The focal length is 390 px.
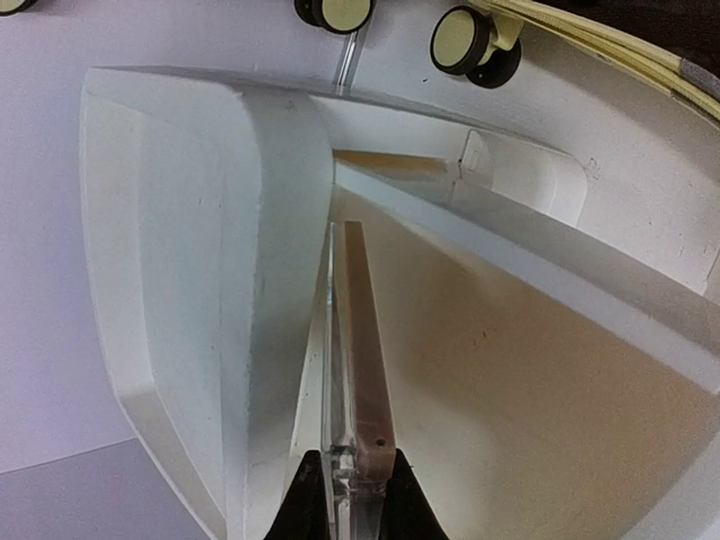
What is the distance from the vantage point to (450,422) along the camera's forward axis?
0.153 meters

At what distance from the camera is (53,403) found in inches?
17.05

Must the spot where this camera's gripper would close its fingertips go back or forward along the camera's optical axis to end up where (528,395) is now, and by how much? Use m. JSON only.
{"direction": "forward", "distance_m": 0.030}

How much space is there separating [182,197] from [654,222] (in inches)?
10.90

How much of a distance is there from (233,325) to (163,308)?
129mm

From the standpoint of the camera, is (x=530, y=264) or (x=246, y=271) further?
(x=246, y=271)

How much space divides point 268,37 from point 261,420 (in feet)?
1.320

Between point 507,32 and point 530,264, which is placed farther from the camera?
point 507,32

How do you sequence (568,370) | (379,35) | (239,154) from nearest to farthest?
(239,154) → (568,370) → (379,35)

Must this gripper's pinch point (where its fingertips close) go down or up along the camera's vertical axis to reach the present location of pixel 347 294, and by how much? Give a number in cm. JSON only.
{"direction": "up", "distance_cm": 4.5}

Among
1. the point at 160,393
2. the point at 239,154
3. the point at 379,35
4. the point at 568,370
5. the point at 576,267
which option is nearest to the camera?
the point at 576,267

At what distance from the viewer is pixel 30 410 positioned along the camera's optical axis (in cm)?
40.9

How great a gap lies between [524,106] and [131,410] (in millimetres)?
398

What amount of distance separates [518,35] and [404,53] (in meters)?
0.135

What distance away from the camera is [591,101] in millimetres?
220

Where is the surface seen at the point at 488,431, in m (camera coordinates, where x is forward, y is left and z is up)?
(0.140, -0.055, -0.064)

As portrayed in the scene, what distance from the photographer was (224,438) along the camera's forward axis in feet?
0.420

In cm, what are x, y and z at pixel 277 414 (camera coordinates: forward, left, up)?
(11.7, 2.4, -4.6)

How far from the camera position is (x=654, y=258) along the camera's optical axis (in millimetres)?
207

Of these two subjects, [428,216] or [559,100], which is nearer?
[428,216]

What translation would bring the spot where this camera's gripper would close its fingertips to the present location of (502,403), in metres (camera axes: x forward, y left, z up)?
(0.039, -0.056, 0.001)

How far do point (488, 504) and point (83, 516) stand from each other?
638 mm

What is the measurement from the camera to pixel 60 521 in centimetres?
40.5

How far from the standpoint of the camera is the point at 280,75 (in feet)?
1.326

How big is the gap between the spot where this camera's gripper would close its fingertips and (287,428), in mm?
38

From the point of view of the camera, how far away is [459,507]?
0.162 meters

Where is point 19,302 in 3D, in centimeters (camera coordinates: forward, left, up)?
(33.8, 39.0, -3.6)
